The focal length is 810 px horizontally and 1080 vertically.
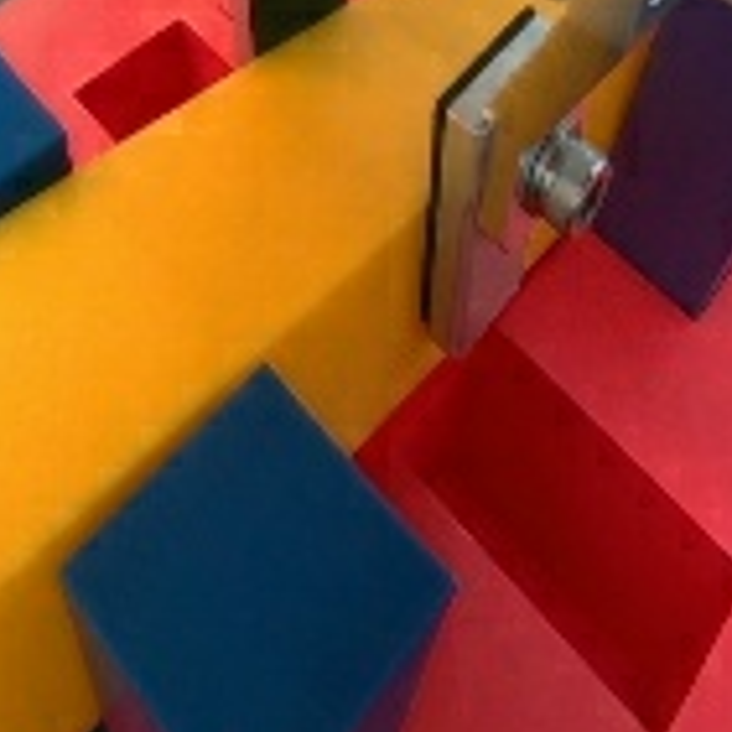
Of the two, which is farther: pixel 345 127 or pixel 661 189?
pixel 661 189

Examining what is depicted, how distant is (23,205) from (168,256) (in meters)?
0.022

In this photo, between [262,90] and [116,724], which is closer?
[116,724]

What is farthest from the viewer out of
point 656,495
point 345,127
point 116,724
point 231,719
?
point 656,495

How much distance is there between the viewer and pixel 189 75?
0.220 meters

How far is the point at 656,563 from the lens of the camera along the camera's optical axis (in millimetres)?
171

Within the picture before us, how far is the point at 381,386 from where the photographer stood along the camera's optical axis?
5.15 inches

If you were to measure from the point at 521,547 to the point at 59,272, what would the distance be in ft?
0.439

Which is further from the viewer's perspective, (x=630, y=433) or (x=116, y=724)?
(x=630, y=433)

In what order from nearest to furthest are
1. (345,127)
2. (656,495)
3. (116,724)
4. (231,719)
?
1. (231,719)
2. (116,724)
3. (345,127)
4. (656,495)

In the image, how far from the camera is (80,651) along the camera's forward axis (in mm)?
94

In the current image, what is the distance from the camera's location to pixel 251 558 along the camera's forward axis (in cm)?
8.5

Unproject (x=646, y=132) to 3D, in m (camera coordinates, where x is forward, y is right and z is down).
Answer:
(0.170, 0.058, -0.036)

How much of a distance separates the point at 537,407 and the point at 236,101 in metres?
0.085

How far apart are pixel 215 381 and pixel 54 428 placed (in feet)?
0.061

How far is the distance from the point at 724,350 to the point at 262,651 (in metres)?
0.134

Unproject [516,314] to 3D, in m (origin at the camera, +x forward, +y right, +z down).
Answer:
(0.177, 0.032, -0.008)

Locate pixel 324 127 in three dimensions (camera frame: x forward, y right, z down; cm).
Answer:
(12.7, -0.7, -2.8)

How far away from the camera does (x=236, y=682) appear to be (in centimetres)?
7.9

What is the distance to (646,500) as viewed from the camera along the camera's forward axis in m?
0.166

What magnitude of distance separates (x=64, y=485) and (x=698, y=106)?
0.430ft

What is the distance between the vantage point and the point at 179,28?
0.210 meters

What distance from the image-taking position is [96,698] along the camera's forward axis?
0.336 feet
